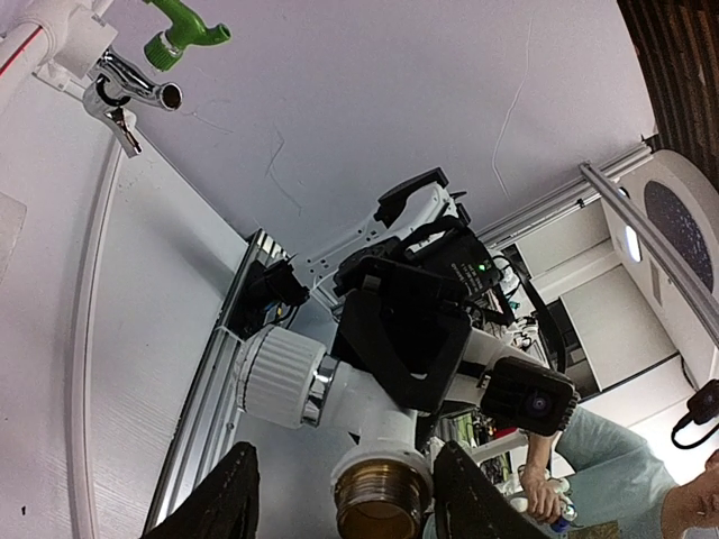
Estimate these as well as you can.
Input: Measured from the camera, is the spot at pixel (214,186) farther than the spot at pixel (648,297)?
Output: Nope
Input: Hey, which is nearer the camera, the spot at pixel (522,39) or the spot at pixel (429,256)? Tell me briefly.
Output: The spot at pixel (429,256) is closer.
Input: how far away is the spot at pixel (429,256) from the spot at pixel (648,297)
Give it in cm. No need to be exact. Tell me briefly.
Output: roughly 563 centimetres
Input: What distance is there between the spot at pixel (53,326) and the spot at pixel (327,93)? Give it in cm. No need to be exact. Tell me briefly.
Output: Just about 61 centimetres.
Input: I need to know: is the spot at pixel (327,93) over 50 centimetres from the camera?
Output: Yep
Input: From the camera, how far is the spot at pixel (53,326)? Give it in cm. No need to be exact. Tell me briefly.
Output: 41 centimetres, roughly.
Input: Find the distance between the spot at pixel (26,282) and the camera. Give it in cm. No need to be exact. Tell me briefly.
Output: The spot at pixel (26,282) sits about 40 centimetres away.
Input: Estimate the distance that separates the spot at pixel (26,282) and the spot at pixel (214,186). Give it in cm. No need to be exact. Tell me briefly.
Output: The distance is about 49 centimetres.
